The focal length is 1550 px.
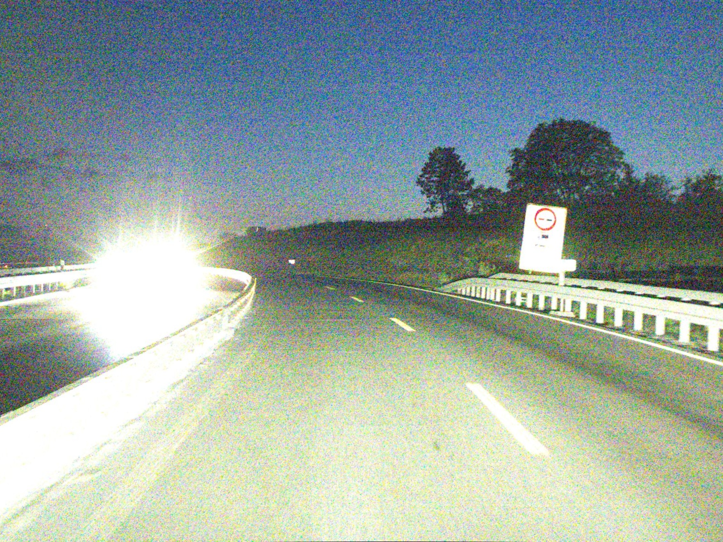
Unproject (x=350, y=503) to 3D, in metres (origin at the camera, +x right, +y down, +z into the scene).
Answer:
(-0.06, 1.40, 9.36)

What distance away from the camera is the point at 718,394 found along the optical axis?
55.0 feet

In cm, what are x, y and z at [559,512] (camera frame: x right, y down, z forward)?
(117, 142, 912)

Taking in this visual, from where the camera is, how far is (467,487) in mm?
10049

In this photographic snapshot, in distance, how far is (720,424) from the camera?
13.8 m

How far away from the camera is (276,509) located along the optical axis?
30.0 ft

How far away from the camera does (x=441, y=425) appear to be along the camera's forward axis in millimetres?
13707

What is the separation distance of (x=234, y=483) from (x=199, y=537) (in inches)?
76.2

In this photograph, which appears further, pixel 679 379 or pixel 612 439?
pixel 679 379

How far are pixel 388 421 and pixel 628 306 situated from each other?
1867cm

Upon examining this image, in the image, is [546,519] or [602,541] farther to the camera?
[546,519]

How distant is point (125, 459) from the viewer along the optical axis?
11.5 m

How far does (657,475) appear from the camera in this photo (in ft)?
35.3

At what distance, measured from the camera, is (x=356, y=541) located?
821cm

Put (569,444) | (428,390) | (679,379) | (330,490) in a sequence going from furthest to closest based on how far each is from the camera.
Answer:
1. (679,379)
2. (428,390)
3. (569,444)
4. (330,490)

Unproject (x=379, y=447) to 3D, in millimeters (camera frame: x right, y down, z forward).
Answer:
(140, 1365, 12049)

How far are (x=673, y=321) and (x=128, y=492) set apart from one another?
809 inches

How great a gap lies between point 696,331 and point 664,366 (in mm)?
6591

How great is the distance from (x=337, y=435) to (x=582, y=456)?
2285 millimetres

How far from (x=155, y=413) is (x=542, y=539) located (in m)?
6.76

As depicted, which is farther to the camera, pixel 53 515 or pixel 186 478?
pixel 186 478

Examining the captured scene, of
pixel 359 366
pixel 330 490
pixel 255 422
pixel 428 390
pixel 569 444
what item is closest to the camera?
pixel 330 490

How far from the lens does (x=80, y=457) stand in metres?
10.6
